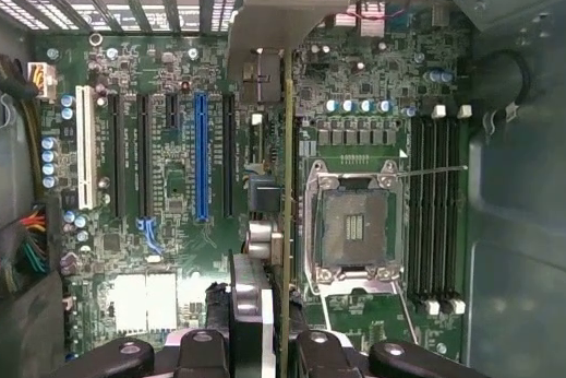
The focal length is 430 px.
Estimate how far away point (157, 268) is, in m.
0.32
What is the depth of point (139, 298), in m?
0.32
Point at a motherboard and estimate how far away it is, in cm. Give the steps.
Location: (163, 166)
Edges: (43, 182), (465, 187)
Size in the image = √((465 - 43)² + (187 - 182)²) = 422 px
Physical size ≈ 31.7 cm
Depth = focal length × physical size / size in the image = 430 × 31.7 / 422 = 32.3 cm
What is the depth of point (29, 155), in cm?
30.4
